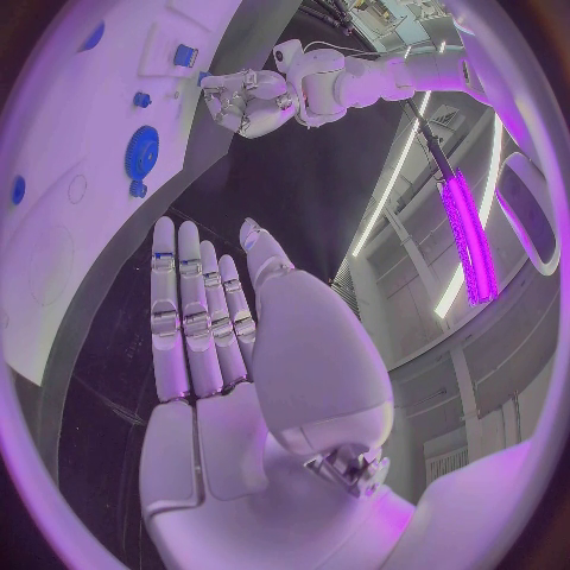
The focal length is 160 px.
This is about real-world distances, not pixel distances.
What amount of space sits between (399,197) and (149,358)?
142.45 inches

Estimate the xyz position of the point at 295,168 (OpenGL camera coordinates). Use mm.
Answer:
(95, 574, -881)

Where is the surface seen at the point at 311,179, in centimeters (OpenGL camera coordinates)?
(20.7, 54.4, -94.0)

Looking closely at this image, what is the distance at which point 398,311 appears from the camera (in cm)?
211.6

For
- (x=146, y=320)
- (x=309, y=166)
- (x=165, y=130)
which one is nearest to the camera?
(x=165, y=130)

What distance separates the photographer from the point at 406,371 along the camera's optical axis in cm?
134.6

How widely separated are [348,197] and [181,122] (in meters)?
1.141

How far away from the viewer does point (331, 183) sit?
3.231 feet

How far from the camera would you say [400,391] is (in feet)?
4.448

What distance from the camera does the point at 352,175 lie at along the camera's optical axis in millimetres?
1007

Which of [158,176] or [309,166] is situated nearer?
[158,176]

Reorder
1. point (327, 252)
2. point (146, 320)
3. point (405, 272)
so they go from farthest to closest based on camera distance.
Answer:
point (405, 272)
point (327, 252)
point (146, 320)

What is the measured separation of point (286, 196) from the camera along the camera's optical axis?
936 mm

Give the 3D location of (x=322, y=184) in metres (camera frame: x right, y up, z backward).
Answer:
(0.286, 0.537, -0.971)

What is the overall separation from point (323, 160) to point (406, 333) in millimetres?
2252

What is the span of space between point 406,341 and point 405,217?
1.762 m

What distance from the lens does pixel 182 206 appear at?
0.737m

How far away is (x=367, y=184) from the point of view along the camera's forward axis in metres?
1.071

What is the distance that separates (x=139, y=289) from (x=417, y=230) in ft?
11.397

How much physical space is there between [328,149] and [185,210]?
94.4 cm

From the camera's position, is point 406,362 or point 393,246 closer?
point 406,362

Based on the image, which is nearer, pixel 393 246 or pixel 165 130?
pixel 165 130

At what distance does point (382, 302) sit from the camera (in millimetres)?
2296
